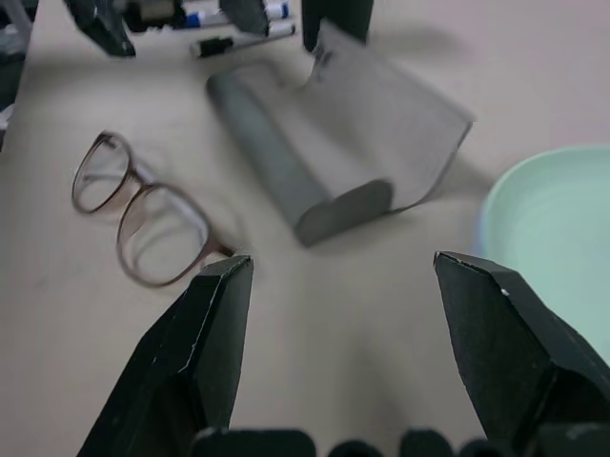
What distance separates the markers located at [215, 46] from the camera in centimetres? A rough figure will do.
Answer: 33 cm
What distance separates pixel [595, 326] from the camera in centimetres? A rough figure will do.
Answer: 16 cm
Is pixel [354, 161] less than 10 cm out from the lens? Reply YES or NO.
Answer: NO
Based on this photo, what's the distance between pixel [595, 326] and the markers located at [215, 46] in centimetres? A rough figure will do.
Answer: 34 cm
